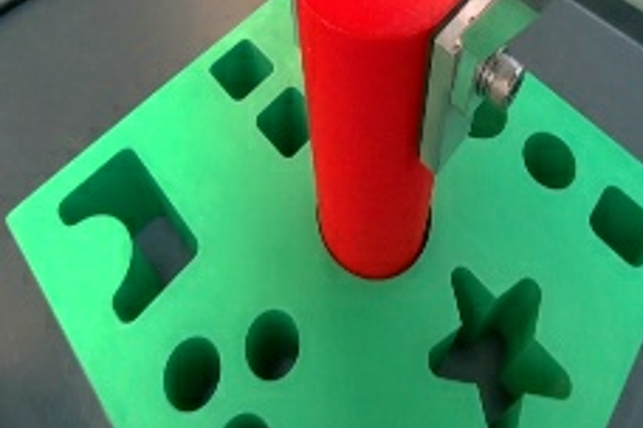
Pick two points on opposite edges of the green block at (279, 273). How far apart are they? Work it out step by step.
True size ~ 24.8 cm
Edge pixels: (56, 180), (610, 411)
Size in the image = sqrt((610 - 56)**2 + (411 - 180)**2) = 600 px
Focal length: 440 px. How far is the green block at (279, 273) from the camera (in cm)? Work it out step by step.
Depth = focal length * true size / size in the image = 440 * 24.8 / 600 = 18.2 cm
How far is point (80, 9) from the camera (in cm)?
31.2
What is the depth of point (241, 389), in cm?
16.7
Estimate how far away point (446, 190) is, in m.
0.207
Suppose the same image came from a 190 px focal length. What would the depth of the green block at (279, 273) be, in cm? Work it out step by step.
Depth = focal length * true size / size in the image = 190 * 24.8 / 600 = 7.9 cm
